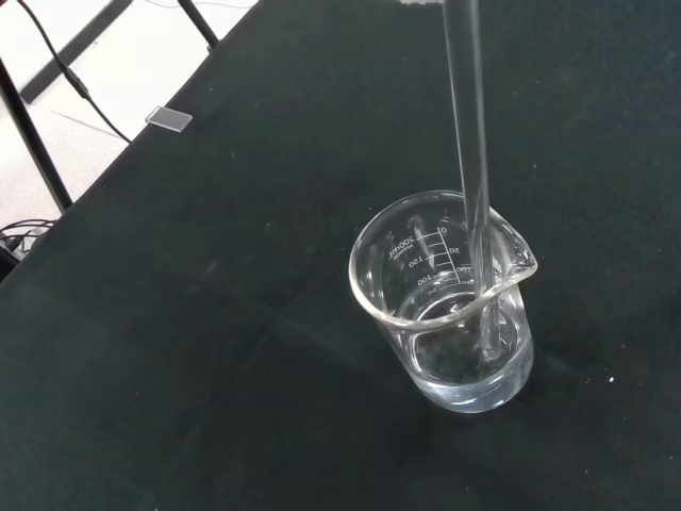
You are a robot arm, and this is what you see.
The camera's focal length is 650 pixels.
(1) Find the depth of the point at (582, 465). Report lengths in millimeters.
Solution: 295 mm
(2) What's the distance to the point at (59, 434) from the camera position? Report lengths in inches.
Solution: 15.9 in
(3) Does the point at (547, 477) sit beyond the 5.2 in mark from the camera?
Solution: yes
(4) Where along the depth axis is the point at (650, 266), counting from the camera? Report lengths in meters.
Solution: 0.337 m
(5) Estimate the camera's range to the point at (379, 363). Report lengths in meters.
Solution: 0.357 m
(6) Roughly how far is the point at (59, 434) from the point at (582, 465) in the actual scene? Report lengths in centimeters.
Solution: 30.3 cm
